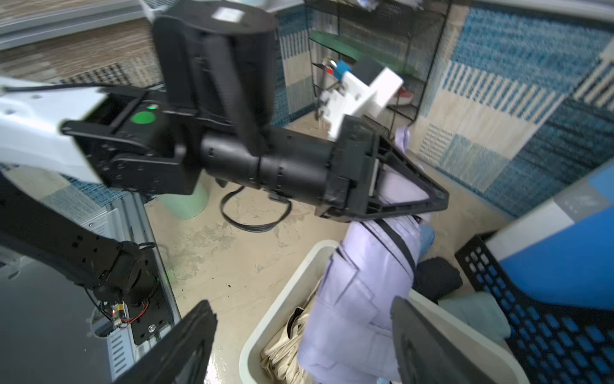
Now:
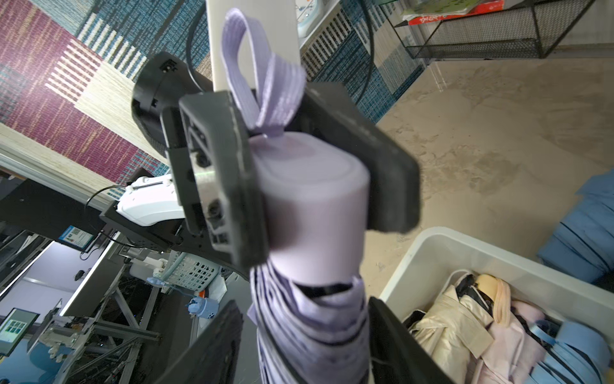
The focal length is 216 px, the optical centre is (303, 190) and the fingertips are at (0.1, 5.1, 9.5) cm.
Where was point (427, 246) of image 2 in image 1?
[319, 254]
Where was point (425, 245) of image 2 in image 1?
[319, 253]
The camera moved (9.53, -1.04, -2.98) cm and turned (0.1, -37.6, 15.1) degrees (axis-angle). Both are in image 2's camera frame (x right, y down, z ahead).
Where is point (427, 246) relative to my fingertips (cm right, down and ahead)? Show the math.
Match in image 1: (319, 254)
Lens distortion: small
Without the rotation = (319, 254) rotated by (-0.1, 37.6, -15.1) degrees = (521, 246)
Shift in x = 521 - 427 = 94 px
Pixels from centre = 521 - 303 = 218 px
Depth = (focal length × move right - pixels from centre × move ahead) / shift = (216 × 9.53 - 218 × (-2.98)) / 94 = (2058.48 - (-649.64)) / 94 = 2708.12 / 94 = 28.8 cm
Right of the camera ≈ 16.6 cm
Down from the camera ≈ 7.0 cm
Offset = (right, down, depth) - fingertips = (16.6, 7.0, 28.8) - (0.1, 5.1, 9.5) = (16.5, 1.9, 19.3) cm
Between the fingers? no
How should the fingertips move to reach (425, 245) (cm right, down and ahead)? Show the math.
Match in image 1: (319, 253)
Lens distortion: small
Without the rotation = (319, 253) rotated by (-0.1, 37.6, -15.1) degrees = (521, 244)
Shift in x = 521 - 425 = 96 px
Pixels from centre = 521 - 303 = 218 px
Depth = (focal length × move right - pixels from centre × move ahead) / shift = (216 × 9.53 - 218 × (-2.98)) / 96 = (2058.48 - (-649.64)) / 96 = 2708.12 / 96 = 28.2 cm
Right of the camera ≈ 16.0 cm
Down from the camera ≈ 6.7 cm
Offset = (right, down, depth) - fingertips = (16.0, 6.7, 28.2) - (0.1, 5.1, 9.5) = (15.9, 1.6, 18.7) cm
Between the fingers? no
